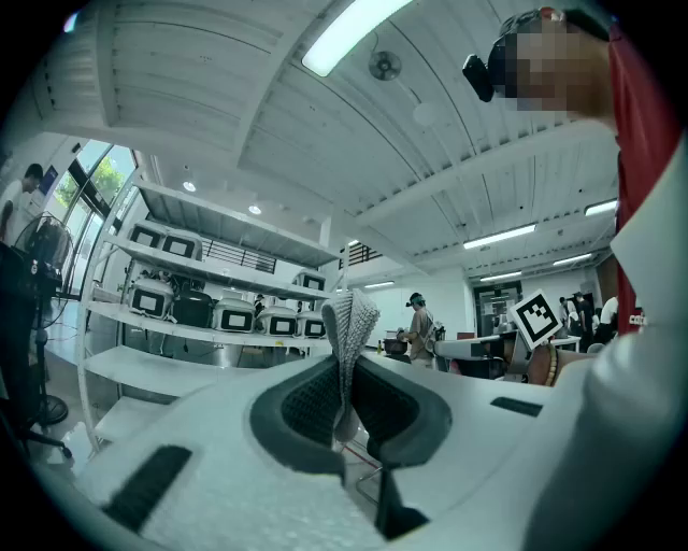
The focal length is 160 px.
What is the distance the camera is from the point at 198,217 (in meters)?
1.058

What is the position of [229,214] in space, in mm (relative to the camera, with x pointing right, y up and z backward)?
(-842, 434, -1008)

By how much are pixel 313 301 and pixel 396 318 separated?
12.760ft

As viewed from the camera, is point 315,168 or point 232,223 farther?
point 315,168

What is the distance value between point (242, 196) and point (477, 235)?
4775mm

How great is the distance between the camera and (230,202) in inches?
98.34

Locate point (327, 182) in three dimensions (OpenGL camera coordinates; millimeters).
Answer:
(-234, 1269, -2068)

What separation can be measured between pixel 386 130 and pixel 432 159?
2.195 ft

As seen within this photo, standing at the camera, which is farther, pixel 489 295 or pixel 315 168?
pixel 489 295

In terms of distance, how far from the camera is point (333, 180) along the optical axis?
2.034 metres

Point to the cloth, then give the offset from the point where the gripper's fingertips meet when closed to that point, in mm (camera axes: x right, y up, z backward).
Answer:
[347, 328], offset (-6, 20, 14)

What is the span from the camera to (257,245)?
5.207ft

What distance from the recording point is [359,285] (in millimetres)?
6231

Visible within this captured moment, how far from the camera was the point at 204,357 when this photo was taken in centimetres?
230.7

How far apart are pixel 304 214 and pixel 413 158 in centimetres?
159.9

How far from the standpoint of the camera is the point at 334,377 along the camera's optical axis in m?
0.088

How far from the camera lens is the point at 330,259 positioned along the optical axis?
5.854 feet
